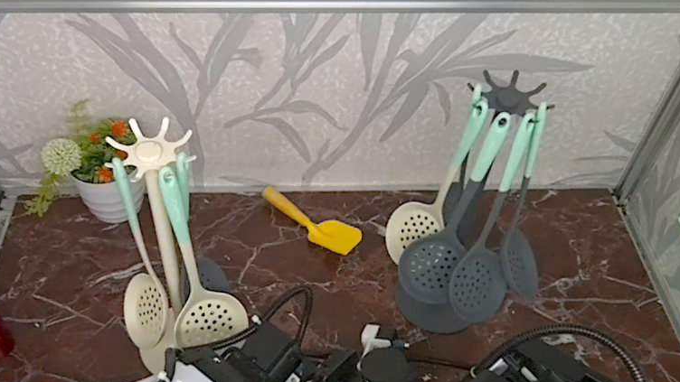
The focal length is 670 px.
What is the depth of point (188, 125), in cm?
116.0
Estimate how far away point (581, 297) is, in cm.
108.5
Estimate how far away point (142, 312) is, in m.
0.921
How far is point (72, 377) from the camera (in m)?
0.993
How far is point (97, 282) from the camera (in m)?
1.104
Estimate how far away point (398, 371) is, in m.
0.789
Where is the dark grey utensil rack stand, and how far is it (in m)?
(513, 98), 0.772 m
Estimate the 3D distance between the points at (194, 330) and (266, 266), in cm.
27.6
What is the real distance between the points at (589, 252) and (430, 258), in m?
0.370
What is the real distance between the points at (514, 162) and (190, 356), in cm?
44.1
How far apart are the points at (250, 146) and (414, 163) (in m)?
0.304
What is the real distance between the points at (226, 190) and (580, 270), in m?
0.633
